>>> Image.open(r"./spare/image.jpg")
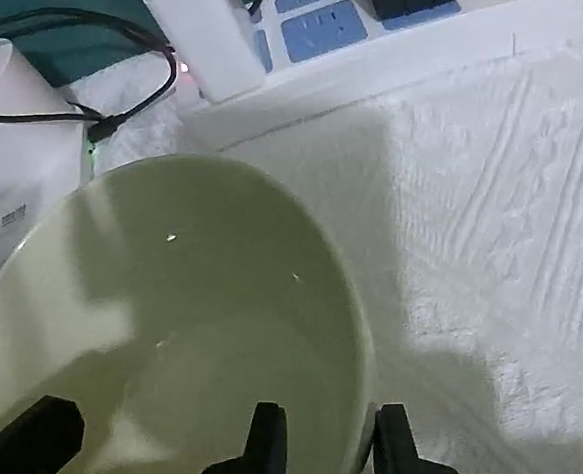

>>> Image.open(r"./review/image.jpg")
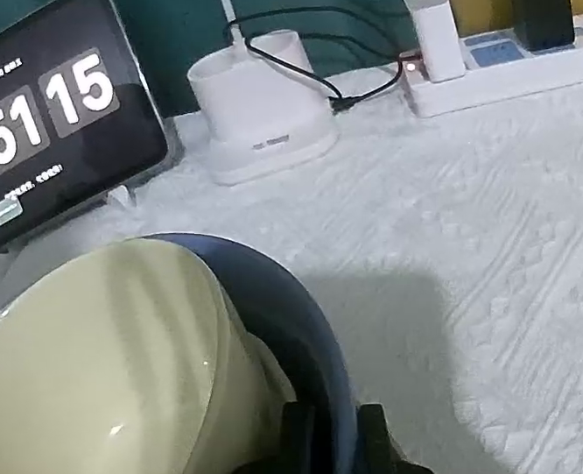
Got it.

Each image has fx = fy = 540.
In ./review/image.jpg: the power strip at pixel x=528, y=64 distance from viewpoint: 34 cm
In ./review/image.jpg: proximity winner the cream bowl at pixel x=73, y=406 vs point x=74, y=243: the cream bowl at pixel x=73, y=406
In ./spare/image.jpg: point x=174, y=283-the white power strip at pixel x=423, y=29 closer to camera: point x=174, y=283
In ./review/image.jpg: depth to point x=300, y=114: 40 cm
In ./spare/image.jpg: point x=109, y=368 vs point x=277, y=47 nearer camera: point x=109, y=368
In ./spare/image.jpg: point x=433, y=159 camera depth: 20 cm
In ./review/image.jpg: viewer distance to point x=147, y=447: 18 cm
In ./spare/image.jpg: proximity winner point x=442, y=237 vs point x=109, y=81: point x=442, y=237
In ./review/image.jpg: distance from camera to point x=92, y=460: 18 cm
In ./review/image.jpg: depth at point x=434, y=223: 29 cm
